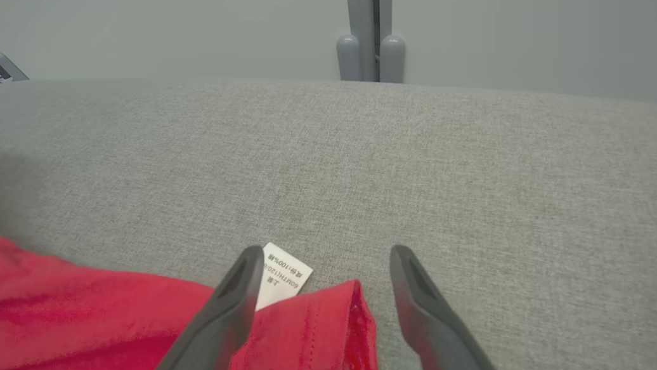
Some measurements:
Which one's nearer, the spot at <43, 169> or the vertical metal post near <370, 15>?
the spot at <43, 169>

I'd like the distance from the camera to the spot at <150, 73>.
71.9 centimetres

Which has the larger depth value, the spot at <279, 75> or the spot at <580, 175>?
the spot at <279, 75>

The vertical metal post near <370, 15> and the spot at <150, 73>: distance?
50.7 centimetres

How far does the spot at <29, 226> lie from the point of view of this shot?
19.2 centimetres

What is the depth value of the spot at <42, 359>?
11.8 centimetres

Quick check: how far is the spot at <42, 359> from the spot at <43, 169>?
17.2 centimetres

